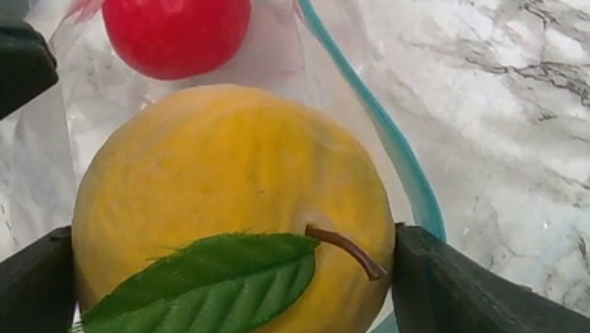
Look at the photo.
Using the usual image convention with the origin at the top-left corner, which has a smaller row index: the yellow lemon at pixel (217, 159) or the red apple?
the red apple
In a depth image where larger numbers mean farther from the camera, which would have the smaller value, the red apple or the yellow lemon?
the yellow lemon
Scanning the photo from top to bottom, do you reach the red apple before the yellow lemon?
yes
For which would a laser rangefinder at the camera measure a shorter light flight time: the red apple or the yellow lemon?
the yellow lemon
